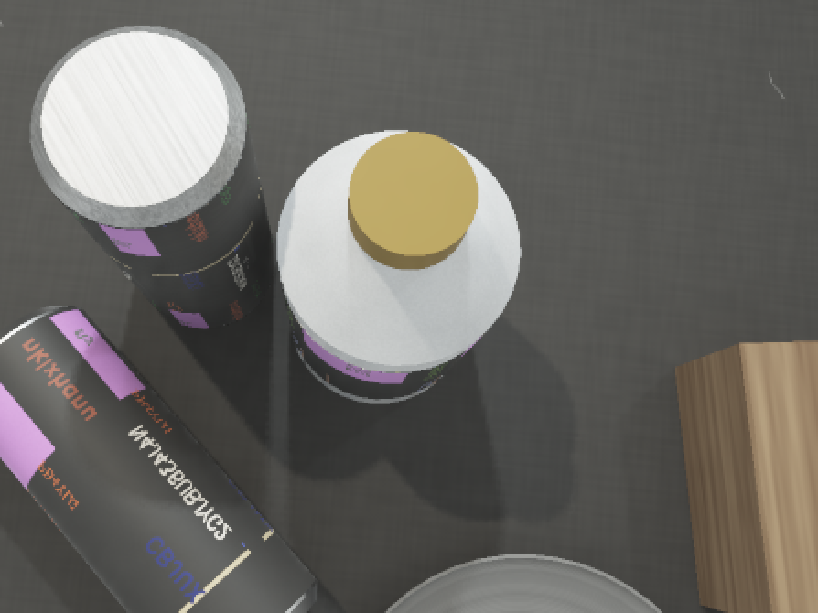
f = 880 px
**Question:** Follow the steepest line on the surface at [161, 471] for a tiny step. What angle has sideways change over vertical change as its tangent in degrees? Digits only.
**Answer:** 59

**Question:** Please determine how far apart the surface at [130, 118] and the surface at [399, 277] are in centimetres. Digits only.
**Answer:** 7.6

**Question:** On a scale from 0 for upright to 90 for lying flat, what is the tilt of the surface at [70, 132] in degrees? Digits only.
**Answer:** 90

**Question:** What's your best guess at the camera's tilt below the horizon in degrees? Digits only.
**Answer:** 76

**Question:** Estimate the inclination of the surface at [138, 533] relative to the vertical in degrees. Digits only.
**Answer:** 82

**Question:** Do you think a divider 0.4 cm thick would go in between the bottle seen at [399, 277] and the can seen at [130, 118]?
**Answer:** yes

